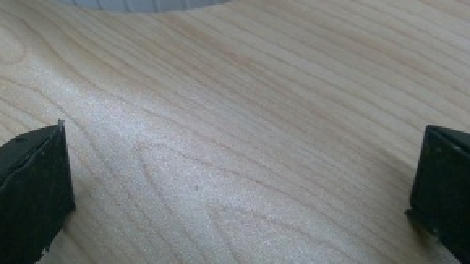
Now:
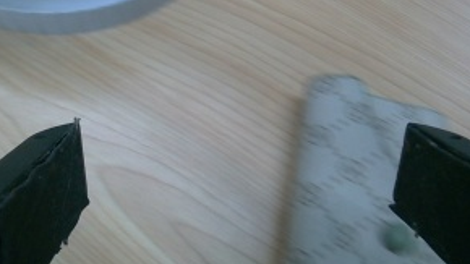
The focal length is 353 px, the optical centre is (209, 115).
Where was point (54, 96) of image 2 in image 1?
[142, 96]
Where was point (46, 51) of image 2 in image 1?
[130, 34]
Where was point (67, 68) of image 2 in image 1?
[159, 58]
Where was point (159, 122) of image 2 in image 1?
[299, 140]
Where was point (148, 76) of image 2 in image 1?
[275, 72]
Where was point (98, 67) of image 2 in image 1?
[202, 57]
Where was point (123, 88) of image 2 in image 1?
[241, 87]
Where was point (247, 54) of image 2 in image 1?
[417, 42]
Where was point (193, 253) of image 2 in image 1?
out of view
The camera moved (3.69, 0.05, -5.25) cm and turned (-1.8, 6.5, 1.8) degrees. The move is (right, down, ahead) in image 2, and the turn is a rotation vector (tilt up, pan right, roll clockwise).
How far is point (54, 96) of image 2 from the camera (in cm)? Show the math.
Same point in image 1: (142, 96)
Lens distortion: small
Corrected for the turn = (142, 96) rotated by (1.8, -6.5, -1.8) degrees = (98, 87)
Shift in x = 98 - 54 = 44 px
Pixels from centre = 98 - 209 = -111 px
Depth = (focal length * move right - pixels from centre * move ahead) / shift = (353 * 3.69 - (-111) * (-5.25)) / 44 = (1302.57 - 582.75) / 44 = 719.82 / 44 = 16.4 cm
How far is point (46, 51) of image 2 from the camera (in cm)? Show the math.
Same point in image 1: (130, 34)
Lens distortion: small
Corrected for the turn = (130, 34) rotated by (1.8, -6.5, -1.8) degrees = (83, 23)
Shift in x = 83 - 46 = 37 px
Pixels from centre = 83 - 209 = -126 px
Depth = (focal length * move right - pixels from centre * move ahead) / shift = (353 * 3.69 - (-126) * (-5.25)) / 37 = (1302.57 - 661.5) / 37 = 641.07 / 37 = 17.3 cm
